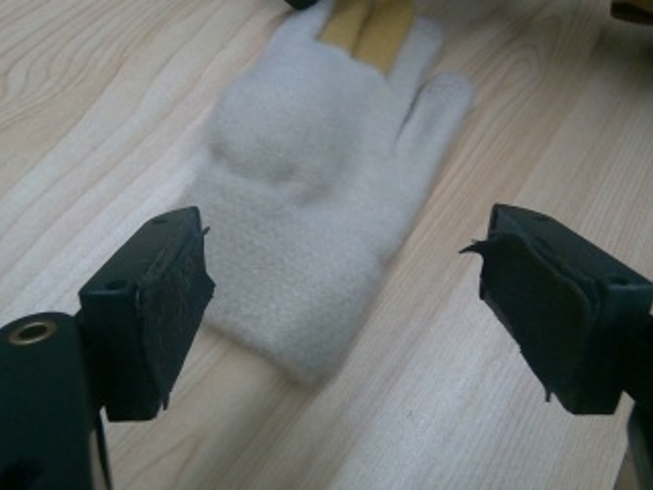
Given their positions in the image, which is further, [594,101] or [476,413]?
[594,101]

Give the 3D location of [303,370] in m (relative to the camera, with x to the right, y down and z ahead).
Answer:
(-0.008, 0.044, 0.155)

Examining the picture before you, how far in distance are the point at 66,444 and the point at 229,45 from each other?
202 mm

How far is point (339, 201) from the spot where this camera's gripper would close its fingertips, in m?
0.064

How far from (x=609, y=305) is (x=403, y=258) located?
111mm

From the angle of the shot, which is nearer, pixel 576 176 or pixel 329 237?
pixel 329 237

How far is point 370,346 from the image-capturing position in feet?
0.537

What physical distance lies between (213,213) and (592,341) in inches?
4.67

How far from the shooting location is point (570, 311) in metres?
0.076

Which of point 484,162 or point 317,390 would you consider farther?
point 484,162

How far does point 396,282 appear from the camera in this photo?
0.176m

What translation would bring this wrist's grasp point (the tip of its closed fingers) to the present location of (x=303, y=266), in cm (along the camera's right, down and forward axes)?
(-1.1, 1.2, 4.8)

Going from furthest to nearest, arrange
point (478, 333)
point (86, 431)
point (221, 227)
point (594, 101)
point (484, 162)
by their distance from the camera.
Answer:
1. point (594, 101)
2. point (484, 162)
3. point (478, 333)
4. point (221, 227)
5. point (86, 431)

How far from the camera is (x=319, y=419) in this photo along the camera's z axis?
0.149 meters

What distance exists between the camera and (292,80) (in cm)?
17.3

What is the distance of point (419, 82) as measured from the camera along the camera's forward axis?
0.216m

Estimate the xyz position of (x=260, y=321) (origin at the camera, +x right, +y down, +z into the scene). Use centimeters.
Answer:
(-2.2, 2.5, 14.6)

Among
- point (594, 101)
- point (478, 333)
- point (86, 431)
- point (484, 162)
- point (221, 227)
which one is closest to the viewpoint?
point (86, 431)

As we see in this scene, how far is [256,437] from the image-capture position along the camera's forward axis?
0.469ft

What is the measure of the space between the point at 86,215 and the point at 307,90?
96mm

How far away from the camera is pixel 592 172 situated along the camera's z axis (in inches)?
8.83

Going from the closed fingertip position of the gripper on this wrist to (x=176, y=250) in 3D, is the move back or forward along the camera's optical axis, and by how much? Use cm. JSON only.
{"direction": "back", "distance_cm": 2.2}

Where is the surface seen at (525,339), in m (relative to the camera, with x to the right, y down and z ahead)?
(0.039, 0.019, 0.089)

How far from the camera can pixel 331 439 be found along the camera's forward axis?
147 mm

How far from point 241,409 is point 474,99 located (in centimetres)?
18.4

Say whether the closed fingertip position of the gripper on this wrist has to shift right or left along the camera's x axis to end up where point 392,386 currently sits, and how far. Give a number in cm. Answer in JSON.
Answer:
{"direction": "right", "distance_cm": 2.1}
